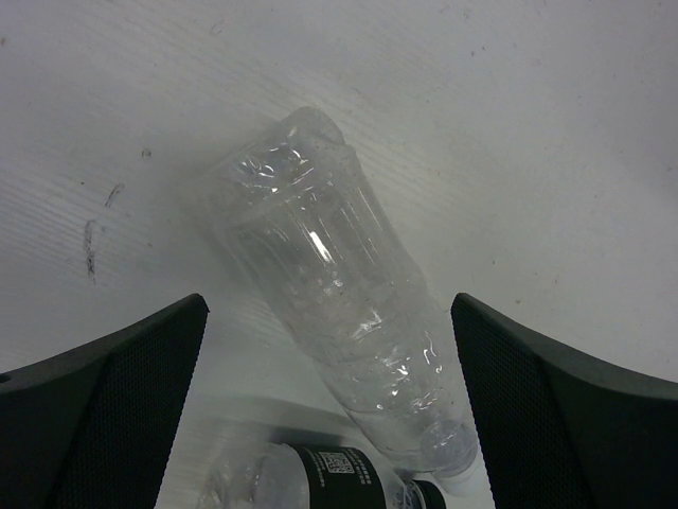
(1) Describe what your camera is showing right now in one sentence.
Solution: Two clear plastic bottles, one plain and one with a dark label, lie on a scuffed white surface between two dark gripper fingers.
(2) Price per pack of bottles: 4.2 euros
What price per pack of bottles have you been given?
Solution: The price I was given is 4.2 euros per pack of bottles.
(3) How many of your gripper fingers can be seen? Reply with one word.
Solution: Two
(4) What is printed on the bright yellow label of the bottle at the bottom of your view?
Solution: That bottle's label isn't yellow but black, and it has a QR code and small pale text printed on it.
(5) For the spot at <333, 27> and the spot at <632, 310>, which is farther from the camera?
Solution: the spot at <632, 310>
